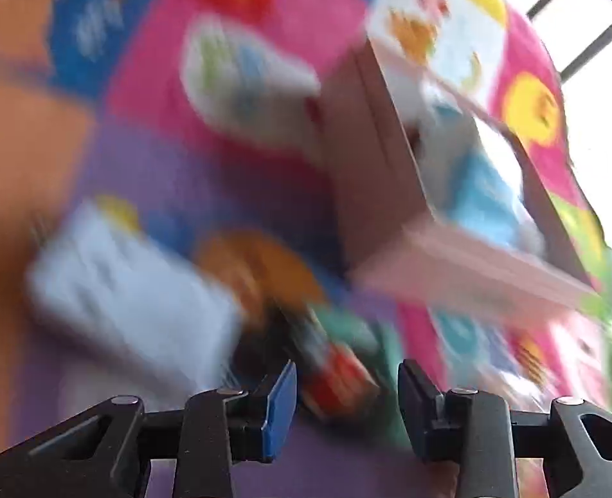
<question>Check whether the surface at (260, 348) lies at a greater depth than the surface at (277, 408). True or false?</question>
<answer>True</answer>
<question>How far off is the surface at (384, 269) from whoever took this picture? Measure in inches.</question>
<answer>10.2</answer>
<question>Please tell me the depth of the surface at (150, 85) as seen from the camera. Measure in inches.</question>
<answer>10.7</answer>
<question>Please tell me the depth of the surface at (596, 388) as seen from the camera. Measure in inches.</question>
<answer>15.3</answer>
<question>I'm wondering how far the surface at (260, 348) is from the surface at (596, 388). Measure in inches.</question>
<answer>14.1</answer>
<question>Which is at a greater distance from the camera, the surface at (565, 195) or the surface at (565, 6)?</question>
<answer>surface at (565, 6)</answer>
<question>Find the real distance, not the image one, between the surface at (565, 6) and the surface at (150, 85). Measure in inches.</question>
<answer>128.1</answer>
